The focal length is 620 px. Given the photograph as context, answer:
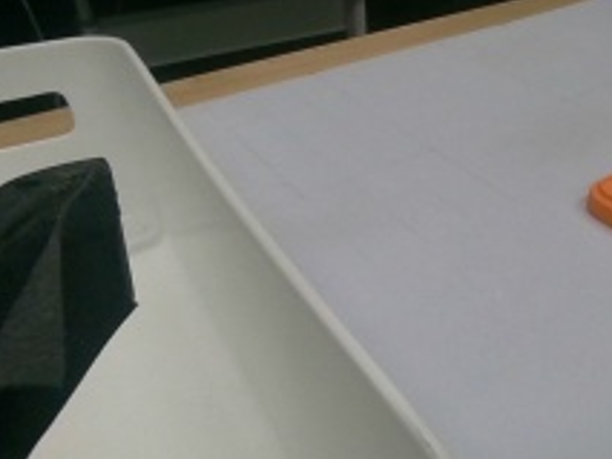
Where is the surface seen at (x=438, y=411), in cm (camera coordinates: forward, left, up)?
(21.9, -4.7, -6.5)

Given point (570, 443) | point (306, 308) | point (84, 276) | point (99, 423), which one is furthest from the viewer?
point (99, 423)

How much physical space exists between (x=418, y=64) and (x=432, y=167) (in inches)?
6.55

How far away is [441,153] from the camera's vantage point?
14.57 inches

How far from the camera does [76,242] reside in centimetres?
7.9

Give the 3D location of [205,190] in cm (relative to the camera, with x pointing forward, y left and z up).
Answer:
(19.7, 3.0, 1.2)

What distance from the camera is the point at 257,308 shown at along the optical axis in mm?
186

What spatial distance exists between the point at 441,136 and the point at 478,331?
174mm

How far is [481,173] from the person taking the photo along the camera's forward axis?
348 millimetres

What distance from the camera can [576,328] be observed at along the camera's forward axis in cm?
24.3

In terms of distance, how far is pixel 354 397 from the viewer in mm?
131

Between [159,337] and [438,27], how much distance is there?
459 millimetres

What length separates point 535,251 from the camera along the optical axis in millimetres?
287

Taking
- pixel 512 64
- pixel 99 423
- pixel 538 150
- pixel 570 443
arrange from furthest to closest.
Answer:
pixel 512 64, pixel 538 150, pixel 99 423, pixel 570 443

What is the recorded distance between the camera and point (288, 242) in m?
0.311

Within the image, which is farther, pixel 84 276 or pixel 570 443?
pixel 570 443

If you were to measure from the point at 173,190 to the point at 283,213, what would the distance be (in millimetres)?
91

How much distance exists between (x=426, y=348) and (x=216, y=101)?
27.7 centimetres

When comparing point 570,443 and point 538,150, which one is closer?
point 570,443

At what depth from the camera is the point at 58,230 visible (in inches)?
3.01

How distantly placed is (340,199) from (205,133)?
0.122 meters

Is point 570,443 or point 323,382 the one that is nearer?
point 323,382

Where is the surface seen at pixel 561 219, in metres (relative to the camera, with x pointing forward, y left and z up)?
(0.305, -0.132, 0.005)
